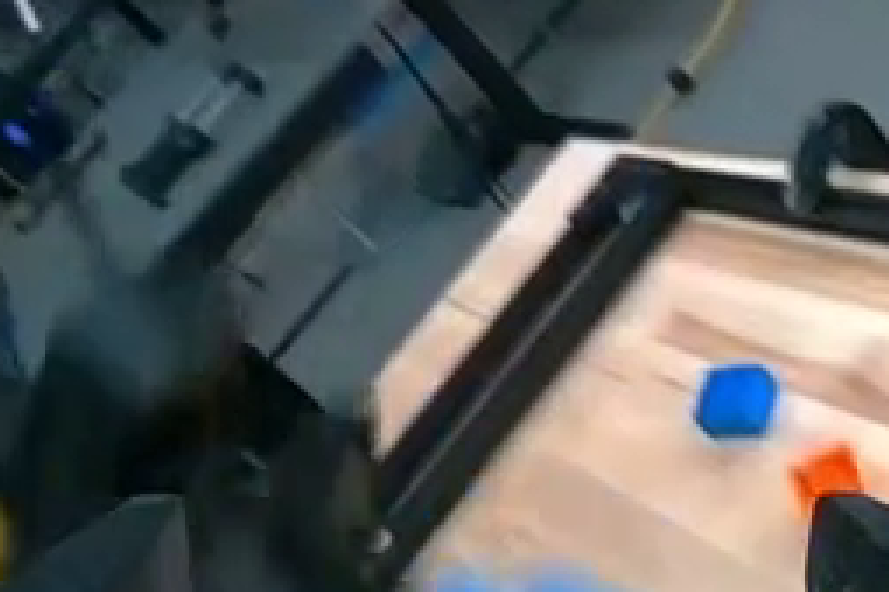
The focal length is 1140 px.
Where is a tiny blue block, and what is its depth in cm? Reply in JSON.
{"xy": [740, 401], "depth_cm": 58.2}
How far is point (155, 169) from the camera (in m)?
1.070
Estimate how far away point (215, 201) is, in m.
0.986
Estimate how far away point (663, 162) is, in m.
0.754
